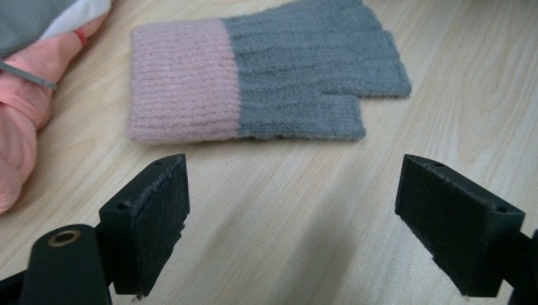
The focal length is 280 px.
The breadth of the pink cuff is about 56 mm.
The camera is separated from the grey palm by 155 mm.
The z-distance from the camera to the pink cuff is 144 mm.
